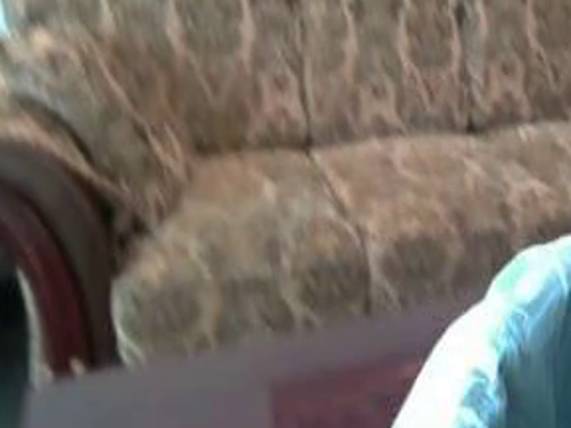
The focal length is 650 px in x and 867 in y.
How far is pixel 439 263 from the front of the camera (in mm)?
1432

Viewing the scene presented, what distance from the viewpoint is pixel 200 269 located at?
1372mm

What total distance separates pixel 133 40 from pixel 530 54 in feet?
3.863

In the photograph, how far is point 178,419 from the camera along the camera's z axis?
882 mm

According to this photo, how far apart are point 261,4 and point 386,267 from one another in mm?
738

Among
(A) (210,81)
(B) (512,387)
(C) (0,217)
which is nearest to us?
(B) (512,387)

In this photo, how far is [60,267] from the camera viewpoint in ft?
4.421

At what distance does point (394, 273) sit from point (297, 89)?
0.632m

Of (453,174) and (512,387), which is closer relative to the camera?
(512,387)

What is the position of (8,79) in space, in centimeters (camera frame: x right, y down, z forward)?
(-54.2, -19.7, 143.9)

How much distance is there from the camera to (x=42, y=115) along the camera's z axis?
1.420m

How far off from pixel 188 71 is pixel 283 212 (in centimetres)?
50.1

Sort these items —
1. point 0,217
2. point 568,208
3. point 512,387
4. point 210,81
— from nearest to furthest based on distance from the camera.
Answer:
point 512,387 < point 0,217 < point 568,208 < point 210,81

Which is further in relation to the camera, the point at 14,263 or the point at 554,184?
the point at 554,184

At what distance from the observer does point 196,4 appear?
1826 mm

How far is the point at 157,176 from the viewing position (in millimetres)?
1506

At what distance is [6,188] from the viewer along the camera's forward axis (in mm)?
1300

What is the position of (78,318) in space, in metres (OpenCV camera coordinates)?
(-0.408, 0.162, 1.384)

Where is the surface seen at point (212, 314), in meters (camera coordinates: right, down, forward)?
(-0.145, 0.157, 1.371)

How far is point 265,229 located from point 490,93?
0.936m

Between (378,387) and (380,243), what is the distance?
557 millimetres

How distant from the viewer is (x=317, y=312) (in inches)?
54.99

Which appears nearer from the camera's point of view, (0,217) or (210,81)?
(0,217)
